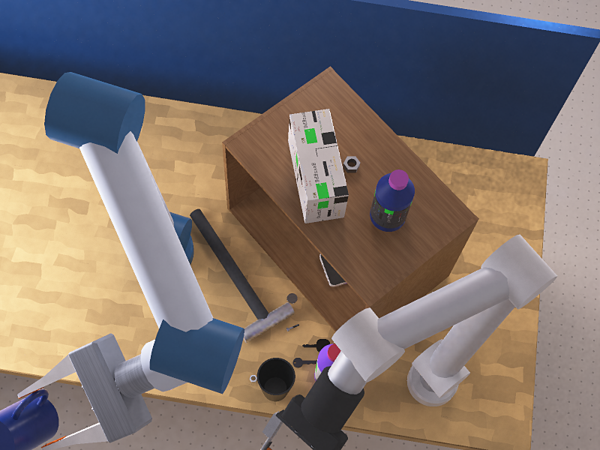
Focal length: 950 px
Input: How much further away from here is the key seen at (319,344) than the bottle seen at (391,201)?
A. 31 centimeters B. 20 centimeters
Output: A.
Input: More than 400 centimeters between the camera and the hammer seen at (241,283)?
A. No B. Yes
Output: A.
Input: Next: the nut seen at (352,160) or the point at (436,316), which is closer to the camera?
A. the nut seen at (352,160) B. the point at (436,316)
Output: B.
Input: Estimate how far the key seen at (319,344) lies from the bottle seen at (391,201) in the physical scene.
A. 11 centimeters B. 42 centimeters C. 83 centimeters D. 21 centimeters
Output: B.
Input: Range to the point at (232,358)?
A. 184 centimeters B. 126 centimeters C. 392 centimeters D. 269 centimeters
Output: B.
